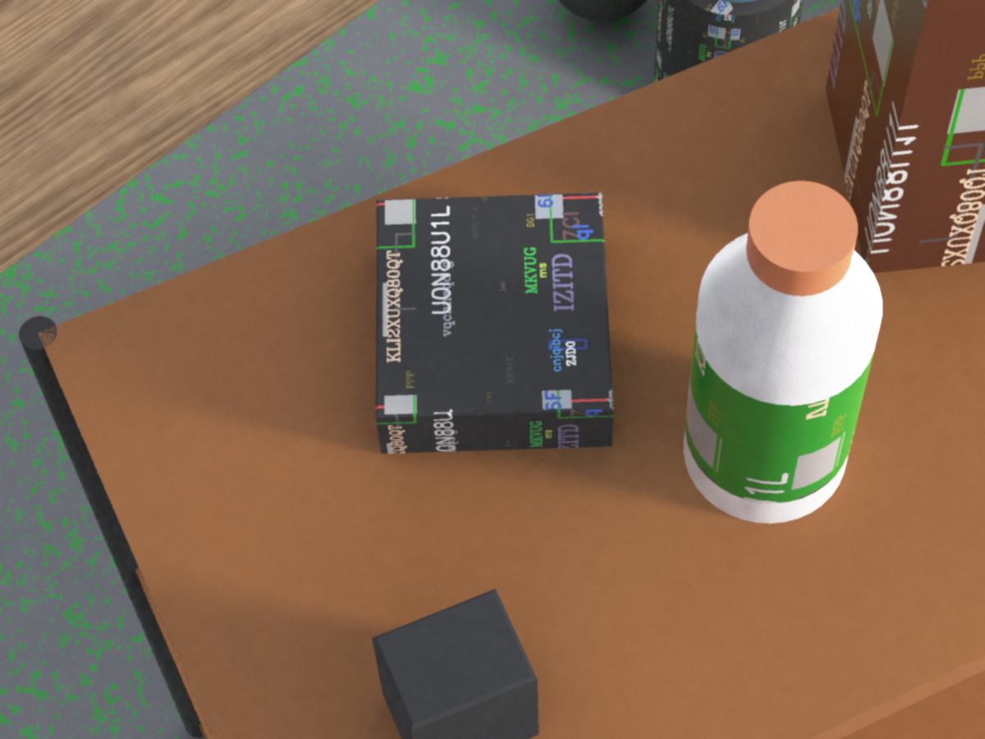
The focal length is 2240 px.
Estimate depth: the block at (459, 675).
Options: 341 mm | 652 mm
652 mm
distance from camera to the bottle at (781, 357)?
Options: 640 mm | 453 mm | 320 mm
640 mm
Give me the range from the camera to the point at (347, 564).
Options: 408 mm | 724 mm
724 mm
Tell me how far into the scene the box at (492, 323) sits, measured from the camera.
Options: 1507 mm | 735 mm
735 mm
Now find how far the block at (459, 675) is from the bottle at (781, 357).
Options: 46 mm | 131 mm | 78 mm
131 mm
In this picture, how far from the camera is the point at (902, 119)?
Options: 1994 mm | 691 mm | 407 mm | 1174 mm
691 mm
How far away from the viewer does the point at (936, 22) sit?
Options: 208 mm | 1150 mm | 367 mm | 650 mm
650 mm
